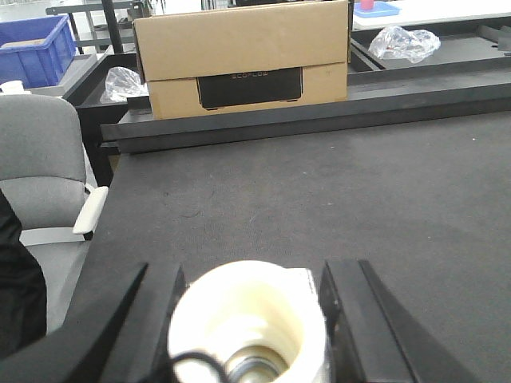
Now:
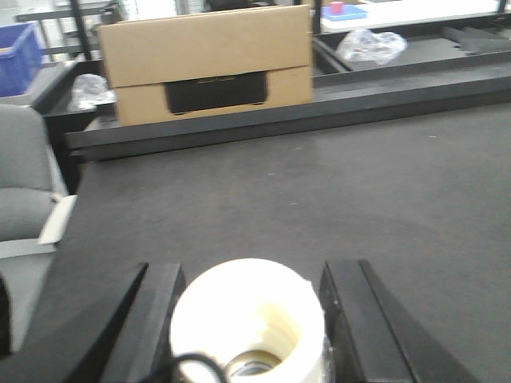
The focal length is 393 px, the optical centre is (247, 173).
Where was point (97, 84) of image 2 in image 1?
[127, 77]
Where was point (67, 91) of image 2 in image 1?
[99, 83]
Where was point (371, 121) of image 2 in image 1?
[408, 121]
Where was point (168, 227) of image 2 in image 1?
[201, 222]
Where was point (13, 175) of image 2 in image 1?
[46, 165]
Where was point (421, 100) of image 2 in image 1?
[462, 101]
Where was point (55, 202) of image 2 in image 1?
[88, 192]
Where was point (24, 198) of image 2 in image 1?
[56, 188]
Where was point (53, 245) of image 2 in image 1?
[86, 235]
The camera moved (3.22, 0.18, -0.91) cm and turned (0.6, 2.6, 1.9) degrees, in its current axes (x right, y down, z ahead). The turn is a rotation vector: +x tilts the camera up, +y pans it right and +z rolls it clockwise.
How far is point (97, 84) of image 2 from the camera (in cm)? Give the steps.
Match in image 1: (127, 77)
Lens distortion: small
Corrected for the turn = (127, 77) rotated by (-0.6, -2.6, -1.9) degrees = (104, 84)
Parallax in x = 104 - 97 = 7 px, too small to triangulate
Depth ≈ 138.5 cm
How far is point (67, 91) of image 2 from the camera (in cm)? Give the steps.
Match in image 1: (99, 83)
Lens distortion: small
Corrected for the turn = (99, 83) rotated by (-0.6, -2.6, -1.9) degrees = (76, 91)
Parallax in x = 76 - 67 = 9 px, too small to triangulate
Depth ≈ 158.5 cm
